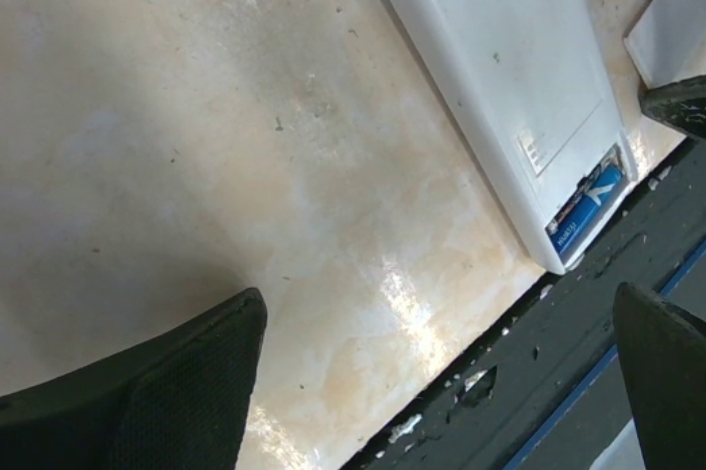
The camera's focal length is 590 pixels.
Tool tip moves 0.04 metres along its heading. Still short of the remote located at column 508, row 61 afterwards? Format: JSON
=> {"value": true}
Is the target, the remote located at column 508, row 61, left or right of where the fingers are? Format: JSON
=> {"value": "right"}
